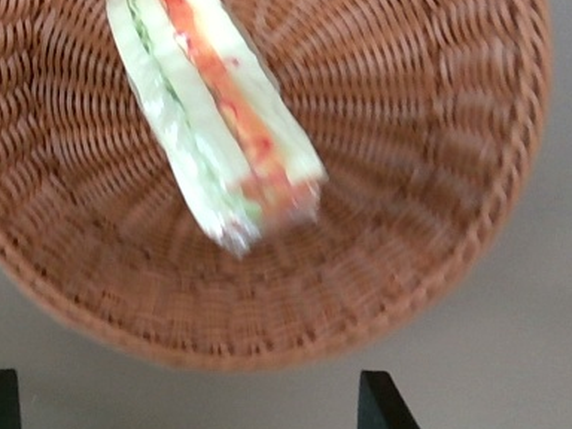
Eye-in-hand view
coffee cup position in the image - not found
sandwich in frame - yes
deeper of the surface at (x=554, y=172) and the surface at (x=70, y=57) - the surface at (x=554, y=172)
